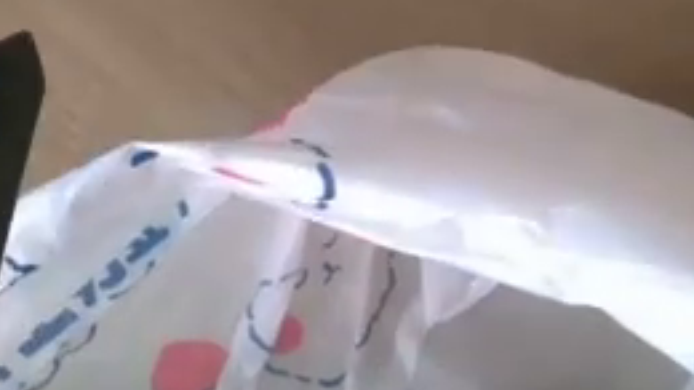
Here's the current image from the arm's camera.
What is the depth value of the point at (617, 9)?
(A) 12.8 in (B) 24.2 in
(A) 12.8 in
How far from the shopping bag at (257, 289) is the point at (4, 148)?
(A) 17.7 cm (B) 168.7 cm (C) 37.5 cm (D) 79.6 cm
(A) 17.7 cm
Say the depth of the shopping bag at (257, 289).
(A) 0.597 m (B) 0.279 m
(B) 0.279 m
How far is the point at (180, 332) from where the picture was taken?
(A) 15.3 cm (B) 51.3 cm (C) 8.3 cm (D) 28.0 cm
(D) 28.0 cm
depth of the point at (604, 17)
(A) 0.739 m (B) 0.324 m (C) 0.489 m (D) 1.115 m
(B) 0.324 m
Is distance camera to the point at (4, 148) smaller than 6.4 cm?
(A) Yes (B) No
(B) No
